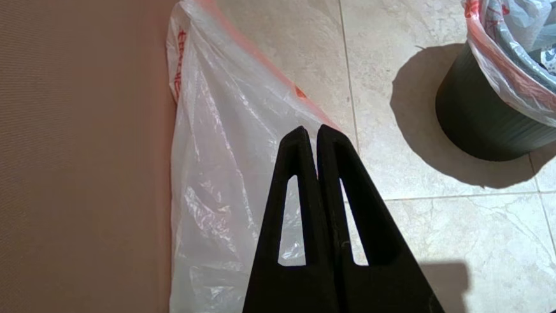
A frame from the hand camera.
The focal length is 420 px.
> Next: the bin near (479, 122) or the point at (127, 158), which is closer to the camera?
The point at (127, 158).
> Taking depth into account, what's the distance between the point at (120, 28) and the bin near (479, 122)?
Roughly 21.0 inches.
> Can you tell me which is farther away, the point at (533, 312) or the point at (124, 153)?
The point at (533, 312).
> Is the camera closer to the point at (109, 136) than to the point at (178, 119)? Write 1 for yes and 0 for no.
1
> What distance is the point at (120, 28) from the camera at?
Roughly 15.2 inches.
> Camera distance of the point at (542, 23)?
Roughly 22.7 inches.
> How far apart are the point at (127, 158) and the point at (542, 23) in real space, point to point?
Roughly 22.4 inches.
